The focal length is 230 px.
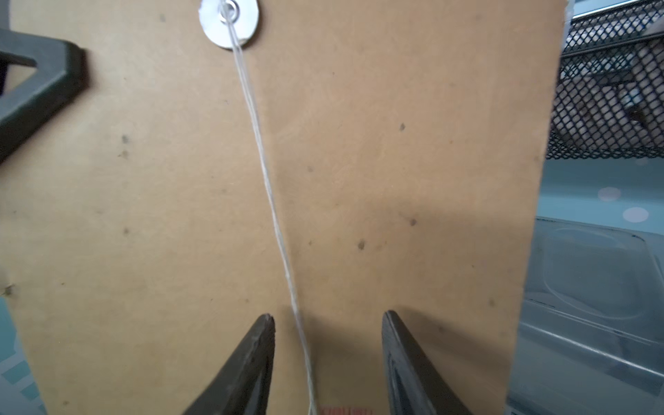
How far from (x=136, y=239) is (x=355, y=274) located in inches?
4.27

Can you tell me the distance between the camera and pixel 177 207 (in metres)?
0.11

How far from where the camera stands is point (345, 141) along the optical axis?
4.22 inches

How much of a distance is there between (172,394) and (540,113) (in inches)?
8.42

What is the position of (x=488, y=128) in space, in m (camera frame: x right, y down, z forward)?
(0.071, -0.030, 0.102)

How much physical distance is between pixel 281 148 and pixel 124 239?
8.9 centimetres

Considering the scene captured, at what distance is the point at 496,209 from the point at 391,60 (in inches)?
3.08

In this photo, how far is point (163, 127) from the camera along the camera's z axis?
109 millimetres

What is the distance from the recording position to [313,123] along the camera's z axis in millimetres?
107

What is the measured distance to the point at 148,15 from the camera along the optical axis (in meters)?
0.10

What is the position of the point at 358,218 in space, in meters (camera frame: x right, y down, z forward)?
(0.015, 0.008, 0.109)

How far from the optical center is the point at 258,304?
0.376 feet

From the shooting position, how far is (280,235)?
0.11m

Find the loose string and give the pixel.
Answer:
(269, 193)

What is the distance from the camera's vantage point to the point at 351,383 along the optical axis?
0.12 m
